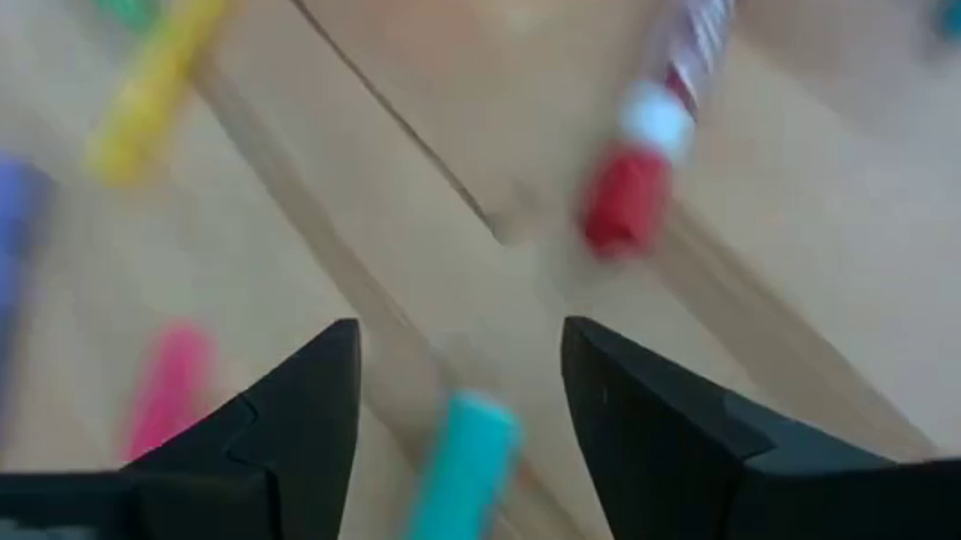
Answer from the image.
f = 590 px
Prompt: Please report the left/right offset of the yellow marker at pixel x=126, y=146 from the gripper. (Unit: mm) Tell me briefly.
Response: Best guess: 106 mm left.

Prompt: Is the teal marker at pixel x=466, y=478 less than 20 mm from the gripper's fingertips?
Response: Nope

Prompt: How far is it, along the gripper's heading, from the fingertips to the yellow marker at pixel x=126, y=146 in mm? Tell me briefly.
Response: The yellow marker at pixel x=126, y=146: 95 mm.

Prompt: In the image, to point at the yellow marker at pixel x=126, y=146, up or down for the end effector? Tell me briefly.
Response: It has to go up to point at the yellow marker at pixel x=126, y=146.

